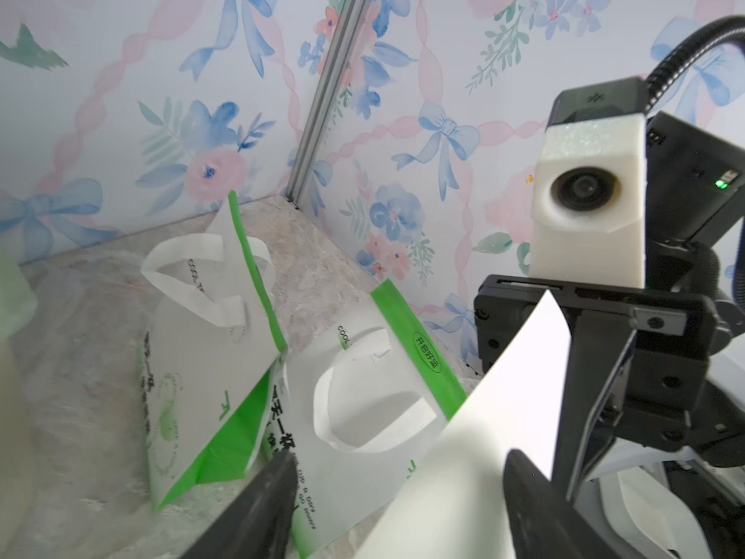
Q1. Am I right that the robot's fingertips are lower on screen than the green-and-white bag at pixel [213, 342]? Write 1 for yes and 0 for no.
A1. 1

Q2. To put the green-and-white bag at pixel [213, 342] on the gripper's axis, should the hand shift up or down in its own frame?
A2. Down

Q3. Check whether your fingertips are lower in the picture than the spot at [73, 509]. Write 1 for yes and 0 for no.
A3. 0

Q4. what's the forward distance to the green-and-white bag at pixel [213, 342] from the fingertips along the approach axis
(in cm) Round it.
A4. Roughly 18 cm

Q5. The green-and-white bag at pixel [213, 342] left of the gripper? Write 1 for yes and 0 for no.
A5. 1

